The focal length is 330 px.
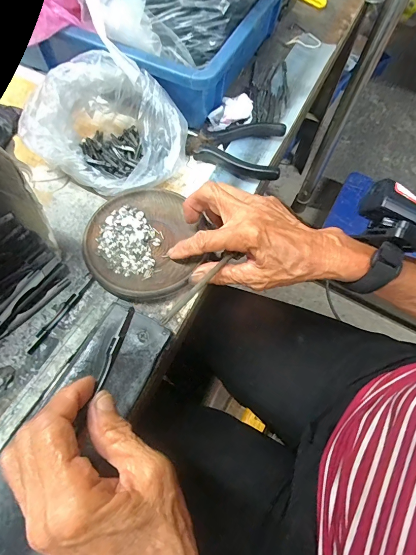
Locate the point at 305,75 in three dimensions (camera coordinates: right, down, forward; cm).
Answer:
(12.7, -26.3, 43.0)

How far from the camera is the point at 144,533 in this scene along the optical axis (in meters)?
0.148

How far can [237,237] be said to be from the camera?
259 mm

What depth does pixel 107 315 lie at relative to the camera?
0.273m

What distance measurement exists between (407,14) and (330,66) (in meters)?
1.947

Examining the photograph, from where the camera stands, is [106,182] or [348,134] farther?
[348,134]

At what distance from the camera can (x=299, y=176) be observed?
1.222m

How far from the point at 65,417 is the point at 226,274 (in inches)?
6.26

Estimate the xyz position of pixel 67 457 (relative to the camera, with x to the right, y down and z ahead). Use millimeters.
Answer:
(-62, 80, 147)

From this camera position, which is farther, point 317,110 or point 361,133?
point 361,133

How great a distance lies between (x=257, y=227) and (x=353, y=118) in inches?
56.50

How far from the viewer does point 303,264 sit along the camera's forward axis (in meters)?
0.270

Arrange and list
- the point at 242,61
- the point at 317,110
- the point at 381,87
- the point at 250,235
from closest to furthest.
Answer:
1. the point at 250,235
2. the point at 242,61
3. the point at 317,110
4. the point at 381,87

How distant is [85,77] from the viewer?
30.3cm

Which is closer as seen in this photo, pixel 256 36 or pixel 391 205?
pixel 391 205

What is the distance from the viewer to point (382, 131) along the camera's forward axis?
1.352 m

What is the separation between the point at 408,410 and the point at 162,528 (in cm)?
21.0

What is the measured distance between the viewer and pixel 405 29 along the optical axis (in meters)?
1.789

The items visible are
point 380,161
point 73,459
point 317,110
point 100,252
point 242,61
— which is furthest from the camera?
point 380,161

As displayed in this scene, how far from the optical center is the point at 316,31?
1.618ft

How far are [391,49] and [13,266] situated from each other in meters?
2.253

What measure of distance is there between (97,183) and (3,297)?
135 mm

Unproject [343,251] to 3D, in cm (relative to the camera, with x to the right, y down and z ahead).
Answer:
(11.4, -2.2, 27.7)
